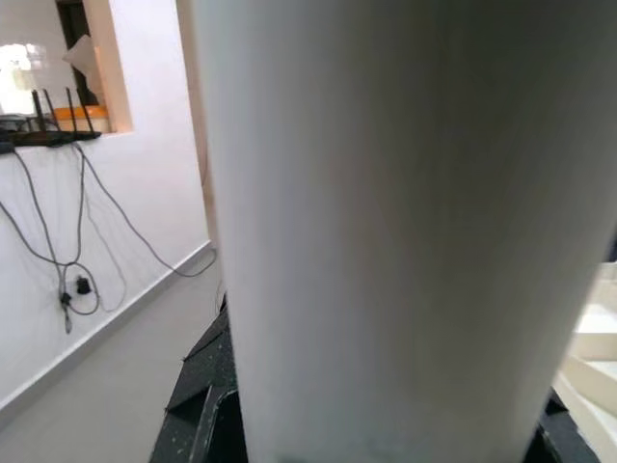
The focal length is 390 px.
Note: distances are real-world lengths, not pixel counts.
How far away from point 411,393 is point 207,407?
0.032 m

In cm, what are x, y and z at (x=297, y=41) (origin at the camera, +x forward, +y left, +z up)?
(4.3, 0.1, 2.1)

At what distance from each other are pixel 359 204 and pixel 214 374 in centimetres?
4.2

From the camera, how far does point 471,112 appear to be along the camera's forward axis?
42 mm

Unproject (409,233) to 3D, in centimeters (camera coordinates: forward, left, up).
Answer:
(4.7, -1.2, -0.1)

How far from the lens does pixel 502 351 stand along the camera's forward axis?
0.053 metres

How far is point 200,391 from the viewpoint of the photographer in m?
0.066

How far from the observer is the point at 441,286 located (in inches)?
1.93

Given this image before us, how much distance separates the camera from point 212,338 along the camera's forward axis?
0.081 meters

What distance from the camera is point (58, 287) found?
47.63 inches

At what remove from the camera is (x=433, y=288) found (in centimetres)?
4.9

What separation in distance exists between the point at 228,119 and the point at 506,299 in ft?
0.141

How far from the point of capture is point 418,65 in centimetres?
4.1

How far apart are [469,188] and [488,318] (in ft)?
0.059

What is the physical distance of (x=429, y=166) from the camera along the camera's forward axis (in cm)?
4.4

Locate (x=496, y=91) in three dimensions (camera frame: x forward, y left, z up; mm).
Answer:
(41, -20, 14)
